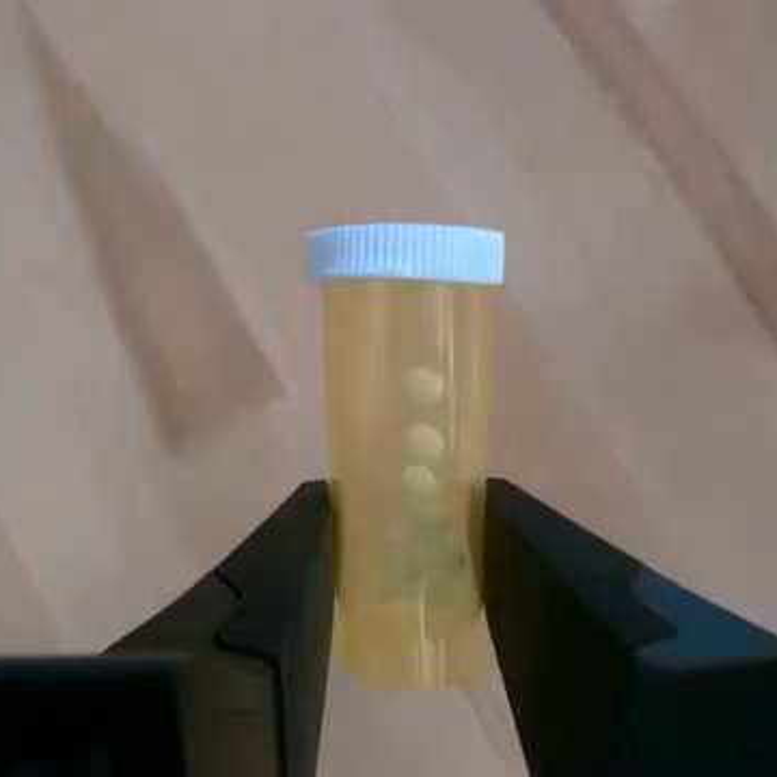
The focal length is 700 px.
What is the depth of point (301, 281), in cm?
14.5
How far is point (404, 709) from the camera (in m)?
0.140
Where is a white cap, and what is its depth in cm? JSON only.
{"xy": [406, 257], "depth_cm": 8.8}
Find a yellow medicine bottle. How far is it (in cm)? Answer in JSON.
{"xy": [406, 454], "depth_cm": 9.3}
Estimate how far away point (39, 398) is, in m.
0.166
